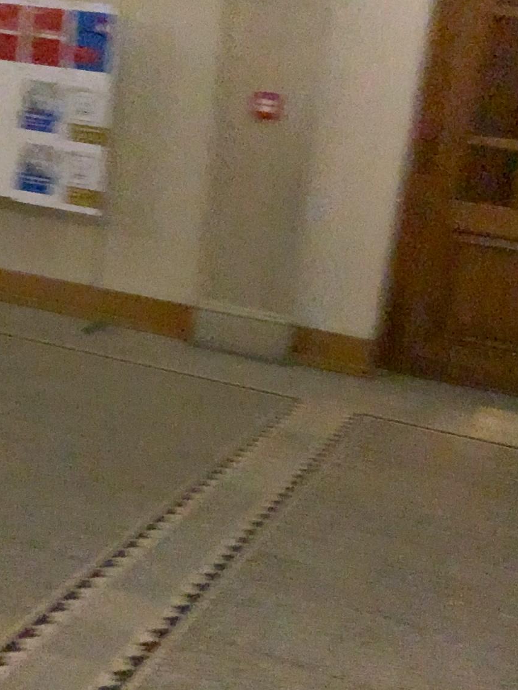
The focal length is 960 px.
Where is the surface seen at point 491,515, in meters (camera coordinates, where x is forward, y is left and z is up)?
(3.92, -0.93, -0.69)

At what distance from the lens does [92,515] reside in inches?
133

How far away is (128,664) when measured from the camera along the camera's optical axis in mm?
2527

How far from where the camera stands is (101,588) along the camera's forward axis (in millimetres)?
2901

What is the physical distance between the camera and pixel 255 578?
3.10 meters

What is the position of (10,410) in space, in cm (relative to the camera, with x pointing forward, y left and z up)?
(432, 113, -30)

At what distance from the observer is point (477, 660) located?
110 inches

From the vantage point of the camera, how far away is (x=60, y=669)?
8.04 feet

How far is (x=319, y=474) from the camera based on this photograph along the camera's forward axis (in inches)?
160

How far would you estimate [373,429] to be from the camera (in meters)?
4.77

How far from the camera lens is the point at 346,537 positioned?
11.4 feet
